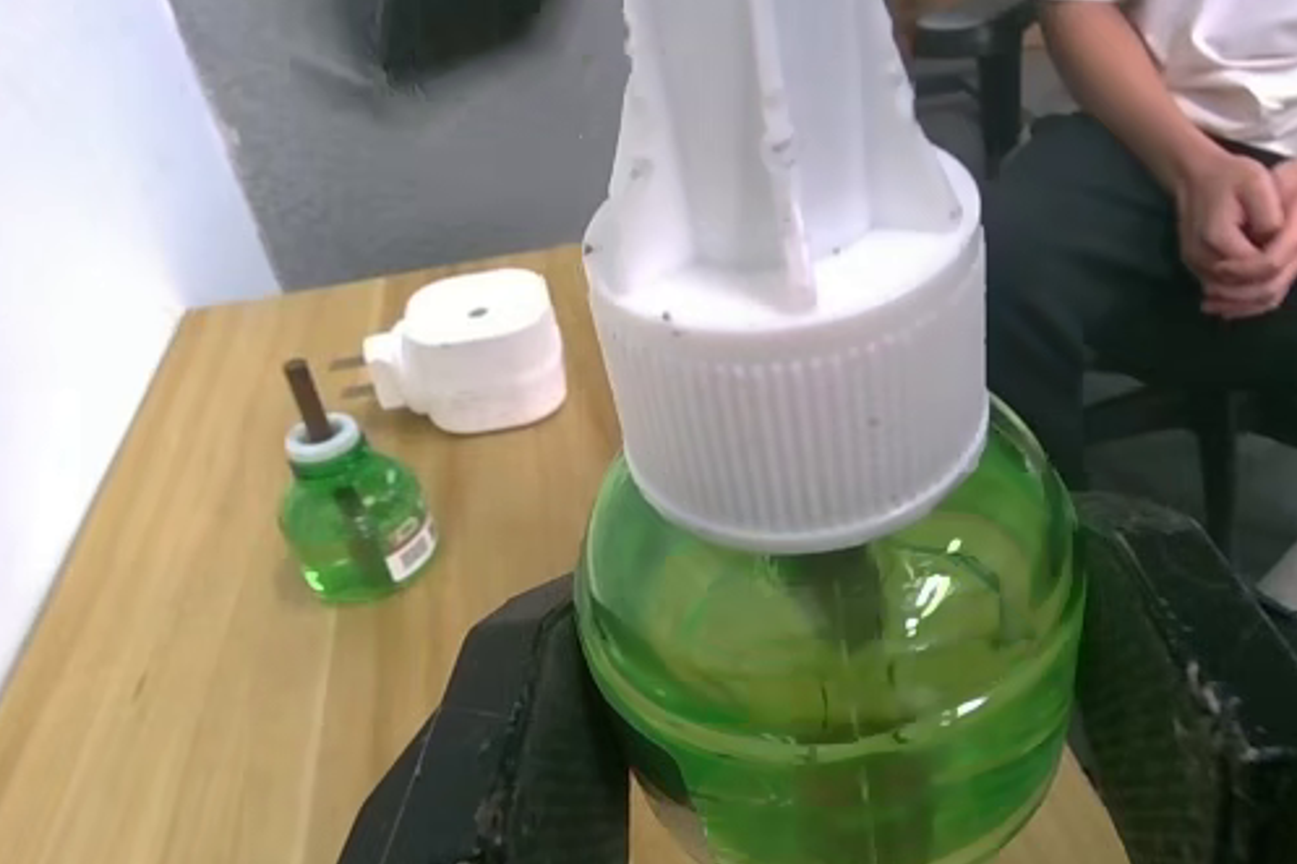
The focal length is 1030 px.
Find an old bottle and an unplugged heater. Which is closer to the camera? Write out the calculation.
Old bottle: at (356, 507), depth ≈ 31.4 cm
Unplugged heater: at (473, 353), depth ≈ 37.6 cm
Depths: 31.4 < 37.6
Closer: old bottle
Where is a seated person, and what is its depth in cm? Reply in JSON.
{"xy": [1272, 121], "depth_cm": 85.2}
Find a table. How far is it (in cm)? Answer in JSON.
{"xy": [123, 776], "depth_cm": 27.9}
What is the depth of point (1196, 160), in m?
0.836
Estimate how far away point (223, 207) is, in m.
0.613
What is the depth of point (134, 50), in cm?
52.6
